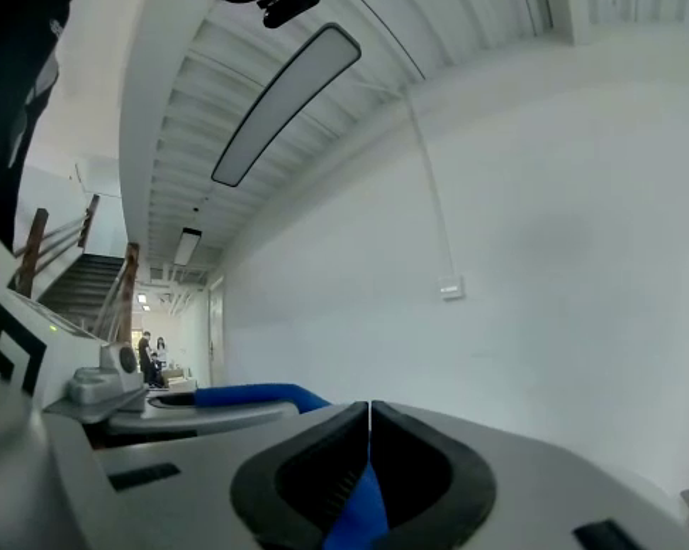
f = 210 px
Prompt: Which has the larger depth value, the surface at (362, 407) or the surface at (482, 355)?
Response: the surface at (482, 355)

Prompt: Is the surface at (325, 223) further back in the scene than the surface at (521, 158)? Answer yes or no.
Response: yes

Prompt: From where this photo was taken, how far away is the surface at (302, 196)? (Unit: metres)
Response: ~1.7 m

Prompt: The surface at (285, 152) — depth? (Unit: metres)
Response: ~1.5 m

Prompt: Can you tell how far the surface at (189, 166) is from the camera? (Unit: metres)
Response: ~1.5 m

